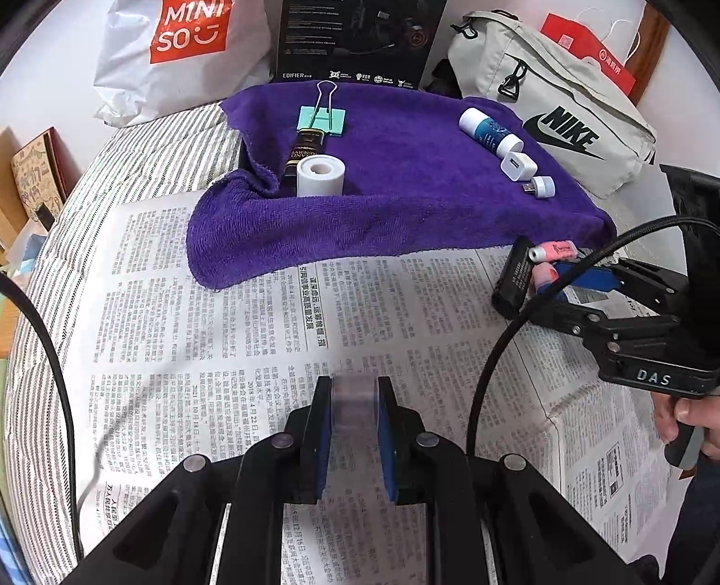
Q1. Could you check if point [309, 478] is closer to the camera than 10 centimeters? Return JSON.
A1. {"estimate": true}

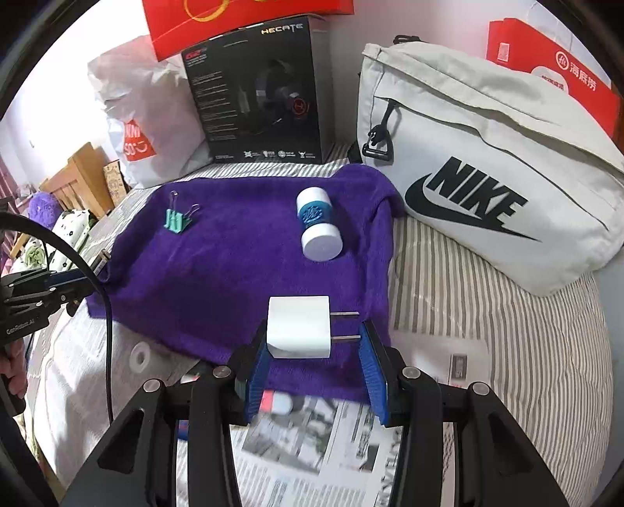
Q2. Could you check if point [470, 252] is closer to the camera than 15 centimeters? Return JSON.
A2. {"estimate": false}

